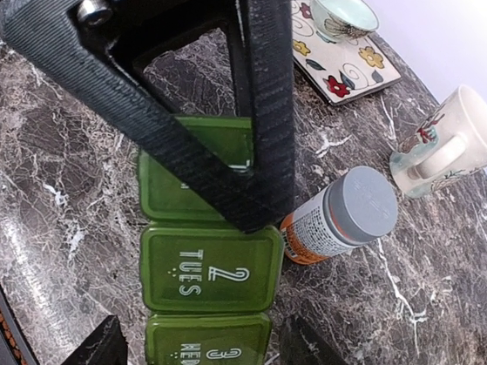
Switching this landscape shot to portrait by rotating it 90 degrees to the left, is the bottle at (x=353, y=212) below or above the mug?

below

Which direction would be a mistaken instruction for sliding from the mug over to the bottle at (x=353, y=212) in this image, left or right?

right

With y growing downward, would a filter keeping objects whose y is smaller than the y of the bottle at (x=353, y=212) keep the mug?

yes

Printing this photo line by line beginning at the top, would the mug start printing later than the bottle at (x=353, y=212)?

no

